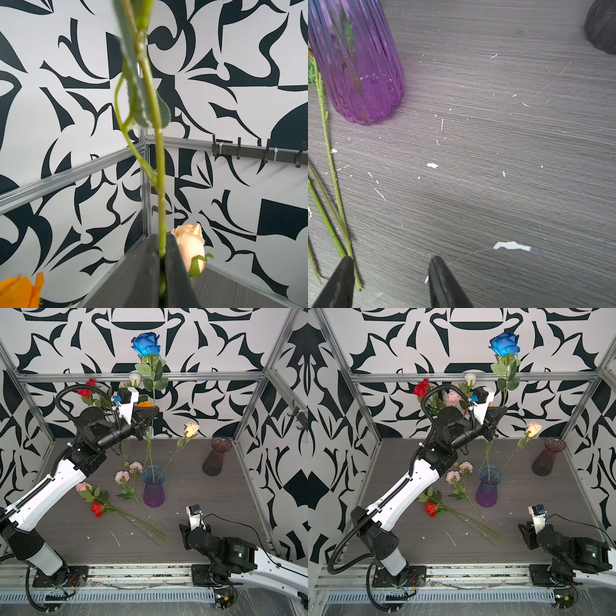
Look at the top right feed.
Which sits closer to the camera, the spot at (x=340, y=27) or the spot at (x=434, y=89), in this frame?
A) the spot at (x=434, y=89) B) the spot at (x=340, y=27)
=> B) the spot at (x=340, y=27)
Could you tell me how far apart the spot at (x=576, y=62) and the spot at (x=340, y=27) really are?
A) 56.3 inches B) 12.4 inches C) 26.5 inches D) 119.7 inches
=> B) 12.4 inches
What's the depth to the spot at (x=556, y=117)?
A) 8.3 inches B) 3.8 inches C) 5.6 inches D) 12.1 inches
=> D) 12.1 inches
